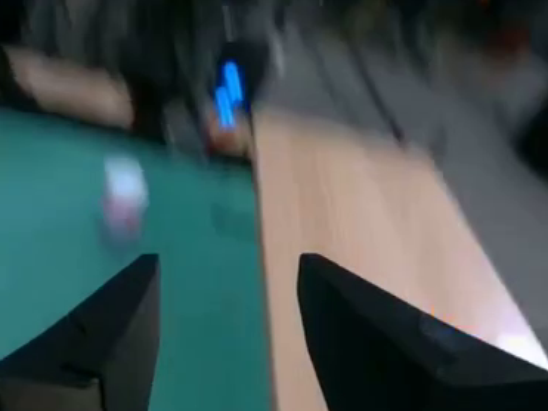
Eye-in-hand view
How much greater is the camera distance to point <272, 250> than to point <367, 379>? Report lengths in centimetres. about 28.4 cm
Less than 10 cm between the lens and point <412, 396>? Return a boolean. true
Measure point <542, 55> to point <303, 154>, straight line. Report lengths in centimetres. about 376.9 cm
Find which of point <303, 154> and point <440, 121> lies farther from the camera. point <440, 121>
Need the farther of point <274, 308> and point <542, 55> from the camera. point <542, 55>
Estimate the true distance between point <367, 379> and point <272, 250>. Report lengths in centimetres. about 28.5 cm
